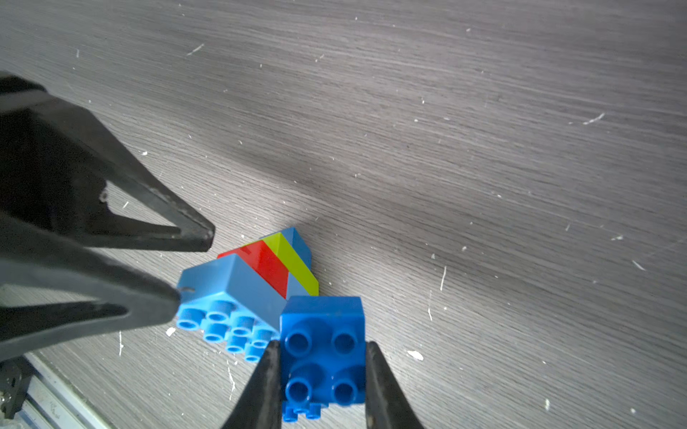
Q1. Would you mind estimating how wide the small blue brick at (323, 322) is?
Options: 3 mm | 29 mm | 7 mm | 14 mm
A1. 29 mm

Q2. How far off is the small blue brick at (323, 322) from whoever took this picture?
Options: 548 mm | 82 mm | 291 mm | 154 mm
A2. 82 mm

